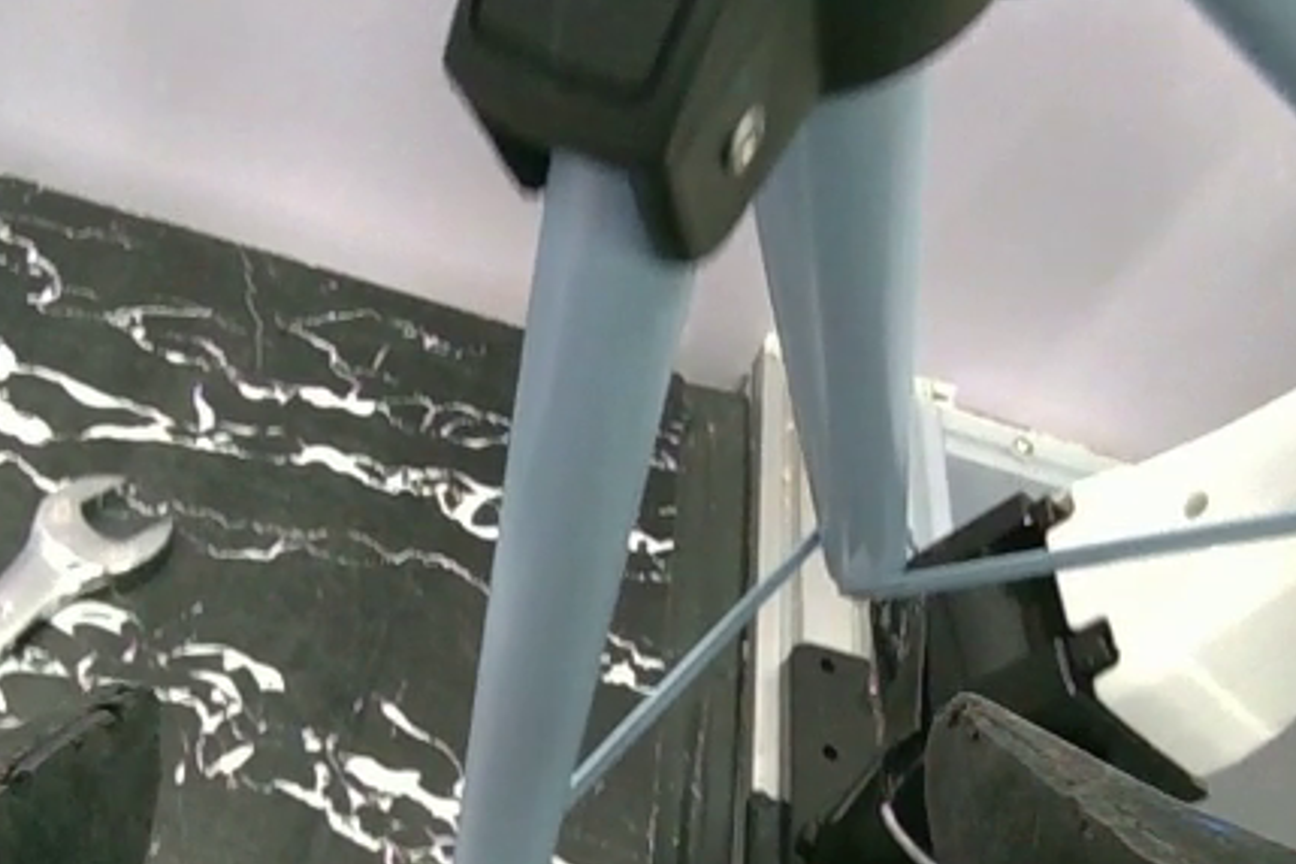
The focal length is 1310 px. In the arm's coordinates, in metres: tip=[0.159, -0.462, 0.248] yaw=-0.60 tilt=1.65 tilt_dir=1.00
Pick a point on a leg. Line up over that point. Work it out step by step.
Leg: pixel (605, 288)
Spot straight below the gripper: (538, 720)
Offset right in the image ≈ -0.009 m, after correcting for the viewing angle (in raw pixels, the point is right of the landing spot)
Offset up in the image ≈ 0.001 m
Image right, in the arm's axes = (cos(yaw), sin(yaw)) = (cos(-0.60), sin(-0.60)) = (0.825, -0.565)
Image up, in the arm's axes = (-sin(yaw), cos(yaw)) = (0.565, 0.825)
Move = offset right × image right + offset up × image up = -0.009 × (0.825, -0.565) + 0.001 × (0.565, 0.825) = (-0.007, 0.006) m
Goal = tip + move = (0.159, -0.462) + (-0.007, 0.006) = (0.152, -0.456) m
Distance to move = √((-0.007)² + 0.006²) = 0.009 m
Lined up before the move (within 0.02 m)? 0.009 < 0.02, so yes
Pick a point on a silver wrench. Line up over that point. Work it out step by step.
Silver wrench: pixel (70, 560)
Spot straight below the gripper: (538, 720)
Offset right in the image ≈ -0.100 m
Offset up in the image ≈ 0.205 m
Image right, in the arm's axes = (cos(yaw), sin(yaw)) = (cos(-0.60), sin(-0.60)) = (0.825, -0.565)
Image up, in the arm's axes = (-sin(yaw), cos(yaw)) = (0.565, 0.825)
Move = offset right × image right + offset up × image up = -0.100 × (0.825, -0.565) + 0.205 × (0.565, 0.825) = (0.033, 0.226) m
Goal = tip + move = (0.159, -0.462) + (0.033, 0.226) = (0.192, -0.236) m
Distance to move = √(0.033² + 0.226²) = 0.228 m
Lined up before the move (within 0.02 m)? 0.228 ≥ 0.02, so no
